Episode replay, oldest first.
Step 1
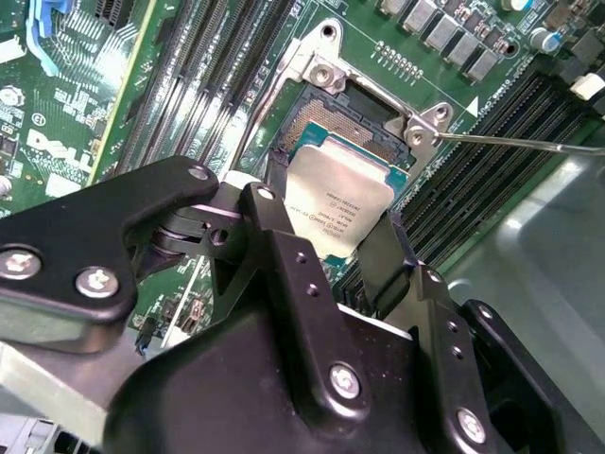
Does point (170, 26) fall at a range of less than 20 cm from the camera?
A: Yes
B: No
A
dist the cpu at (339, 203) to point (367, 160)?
2.0 cm
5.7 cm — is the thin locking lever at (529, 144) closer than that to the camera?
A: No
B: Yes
A
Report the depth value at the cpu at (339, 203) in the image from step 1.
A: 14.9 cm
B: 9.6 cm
A
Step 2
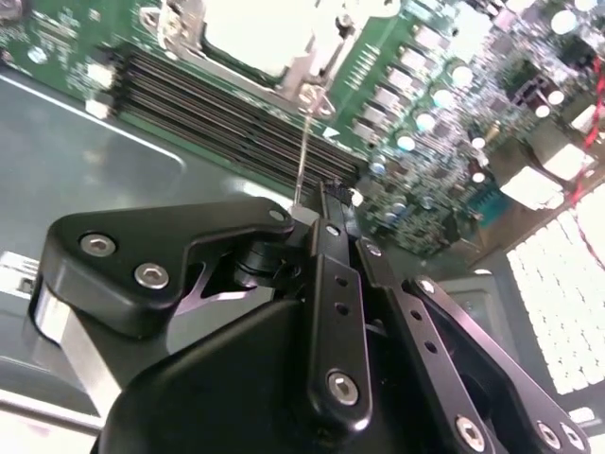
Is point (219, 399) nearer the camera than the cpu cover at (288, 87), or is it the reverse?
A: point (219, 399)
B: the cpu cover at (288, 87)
A
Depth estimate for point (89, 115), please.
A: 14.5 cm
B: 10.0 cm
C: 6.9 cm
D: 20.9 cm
D
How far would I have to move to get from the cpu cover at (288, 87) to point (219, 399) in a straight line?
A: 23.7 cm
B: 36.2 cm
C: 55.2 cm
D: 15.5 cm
D
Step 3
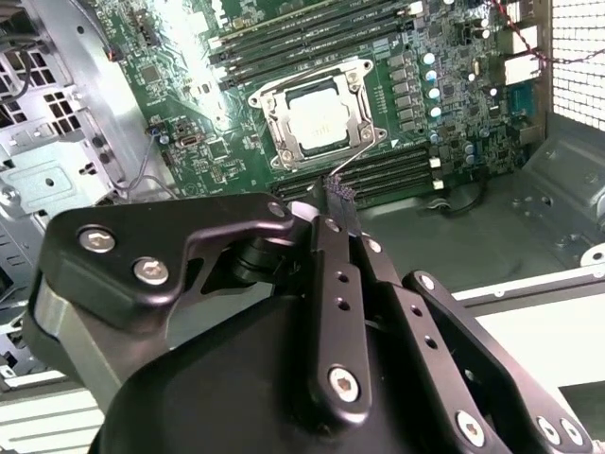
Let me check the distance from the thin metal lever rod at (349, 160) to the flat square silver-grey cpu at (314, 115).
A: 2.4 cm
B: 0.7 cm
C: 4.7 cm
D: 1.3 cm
C
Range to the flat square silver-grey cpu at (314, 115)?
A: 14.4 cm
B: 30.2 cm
B
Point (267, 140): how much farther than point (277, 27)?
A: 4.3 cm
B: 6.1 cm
A
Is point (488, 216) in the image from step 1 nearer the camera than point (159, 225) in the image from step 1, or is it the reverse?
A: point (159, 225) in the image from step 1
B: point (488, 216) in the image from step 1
A
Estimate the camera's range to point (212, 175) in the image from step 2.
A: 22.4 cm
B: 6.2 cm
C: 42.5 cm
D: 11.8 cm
A
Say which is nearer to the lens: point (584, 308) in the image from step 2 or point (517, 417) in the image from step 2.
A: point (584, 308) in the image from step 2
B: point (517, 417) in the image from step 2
B
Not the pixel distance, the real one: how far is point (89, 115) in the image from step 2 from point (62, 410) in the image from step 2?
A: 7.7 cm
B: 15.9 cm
B
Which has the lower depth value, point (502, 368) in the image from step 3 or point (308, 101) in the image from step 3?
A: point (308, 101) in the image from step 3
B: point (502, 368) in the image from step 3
B
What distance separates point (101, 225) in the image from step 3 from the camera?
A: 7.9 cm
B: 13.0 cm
A
